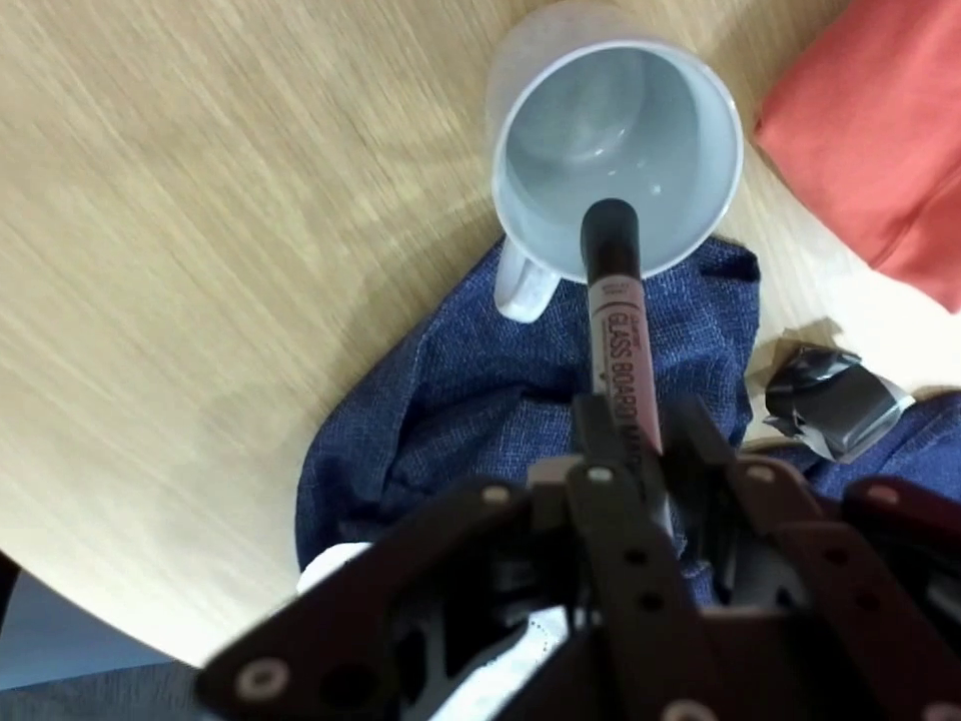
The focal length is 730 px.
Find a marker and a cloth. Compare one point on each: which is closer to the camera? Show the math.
Marker: pixel (609, 226), depth ≈ 20.2 cm
Cloth: pixel (947, 126), depth ≈ 33.2 cm
Depths: 20.2 < 33.2
Answer: marker
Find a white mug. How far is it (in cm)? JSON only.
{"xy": [613, 121], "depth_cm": 36.1}
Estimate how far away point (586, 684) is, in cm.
8.4
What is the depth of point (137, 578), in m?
0.531
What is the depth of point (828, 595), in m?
0.090
